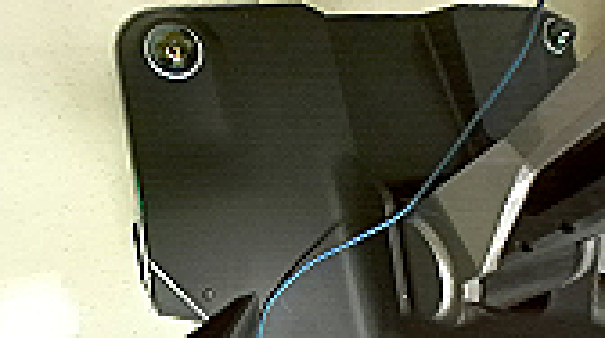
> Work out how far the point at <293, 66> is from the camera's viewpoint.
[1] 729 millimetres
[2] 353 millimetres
2
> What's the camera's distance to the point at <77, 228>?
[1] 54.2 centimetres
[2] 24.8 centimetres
1
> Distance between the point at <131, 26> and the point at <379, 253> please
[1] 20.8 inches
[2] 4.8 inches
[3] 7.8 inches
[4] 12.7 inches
4
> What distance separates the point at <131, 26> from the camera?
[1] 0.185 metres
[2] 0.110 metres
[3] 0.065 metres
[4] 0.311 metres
4
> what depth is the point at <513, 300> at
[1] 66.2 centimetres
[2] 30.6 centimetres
2
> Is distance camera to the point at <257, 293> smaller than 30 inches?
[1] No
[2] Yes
2
